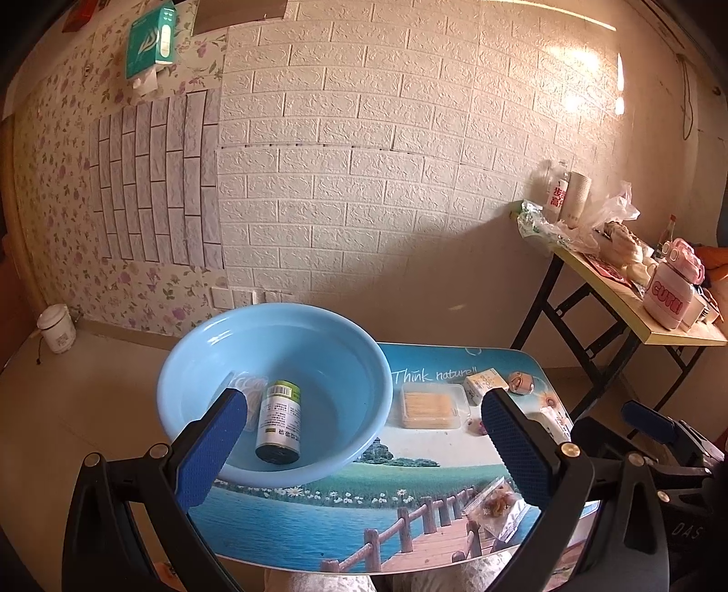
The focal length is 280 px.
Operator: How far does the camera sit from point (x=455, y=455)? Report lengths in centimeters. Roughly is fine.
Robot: approximately 31 centimeters
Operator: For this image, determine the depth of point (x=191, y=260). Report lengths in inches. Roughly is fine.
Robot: approximately 33 inches
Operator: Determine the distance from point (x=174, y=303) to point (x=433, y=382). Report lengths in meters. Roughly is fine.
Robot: approximately 1.01 meters
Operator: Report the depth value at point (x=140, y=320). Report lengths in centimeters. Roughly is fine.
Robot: approximately 98 centimeters
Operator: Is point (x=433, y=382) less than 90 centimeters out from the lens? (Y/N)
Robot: Y
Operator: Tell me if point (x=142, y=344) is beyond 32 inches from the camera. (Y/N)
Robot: Y
